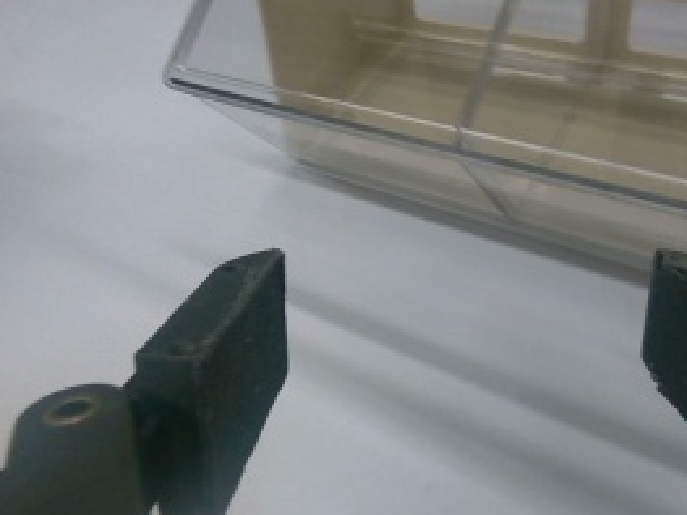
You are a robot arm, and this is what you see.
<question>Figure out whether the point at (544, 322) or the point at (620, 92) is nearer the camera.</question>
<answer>the point at (544, 322)</answer>
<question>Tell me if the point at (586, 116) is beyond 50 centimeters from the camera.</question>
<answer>no</answer>
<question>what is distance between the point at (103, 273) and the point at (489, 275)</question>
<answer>about 18.8 centimeters</answer>
